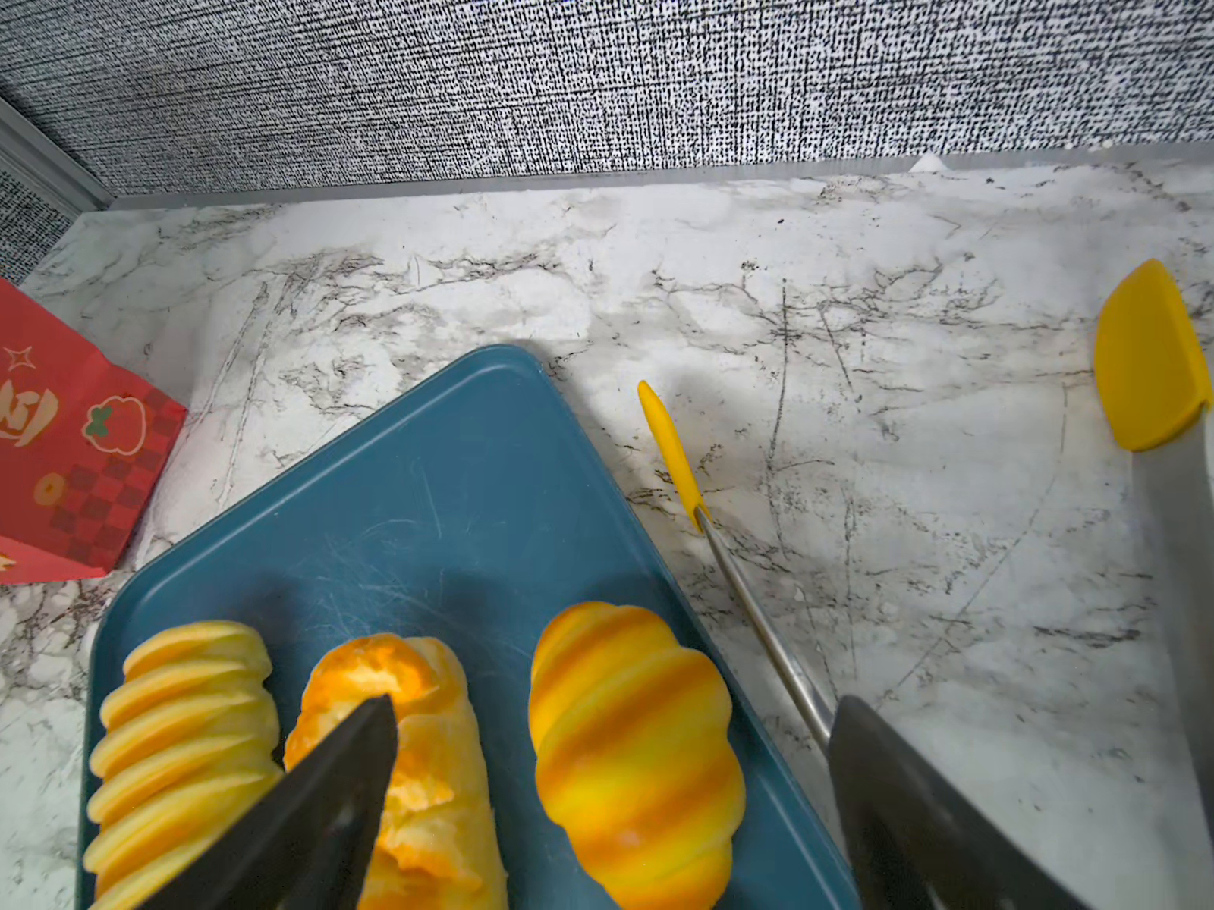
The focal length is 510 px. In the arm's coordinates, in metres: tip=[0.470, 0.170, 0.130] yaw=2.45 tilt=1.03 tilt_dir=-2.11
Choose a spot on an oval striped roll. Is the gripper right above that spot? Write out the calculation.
Oval striped roll: pixel (634, 757)
Going straight down, the gripper lands at: (665, 747)
Gap right in the picture ≈ -0.009 m
Gap up in the picture ≈ -0.003 m
Picture right, in the arm's axes = (cos(yaw), sin(yaw)) = (cos(2.45), sin(2.45)) = (-0.770, 0.638)
Picture up, in the arm's axes = (-sin(yaw), cos(yaw)) = (-0.638, -0.770)
Move = gap right × picture right + gap up × picture up = -0.009 × (-0.770, 0.638) + (-0.003) × (-0.638, -0.770) = (0.009, -0.003) m
Target = tip + move = (0.470, 0.170) + (0.009, -0.003) = (0.479, 0.167) m
Length of the move = √(0.009² + (-0.003)²) = 0.009 m
Lined up (within 0.02 m)? 0.009 < 0.02, so yes
